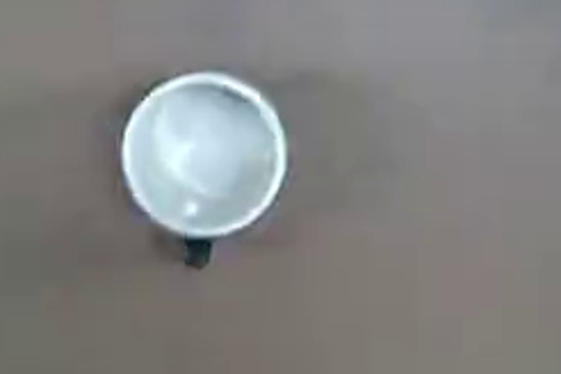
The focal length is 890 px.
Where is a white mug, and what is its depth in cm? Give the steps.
Location: (206, 151)
Opposite edges: (149, 92), (259, 217)
Size in the image = √((259 - 149)² + (217 - 92)²) = 167 px
Actual size ≈ 10.1 cm
Distance from the camera = focal length · actual size / size in the image = 890 · 10.1 / 167 = 53.8 cm
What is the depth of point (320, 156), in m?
0.603
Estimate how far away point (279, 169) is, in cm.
51.7
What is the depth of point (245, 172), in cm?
55.6
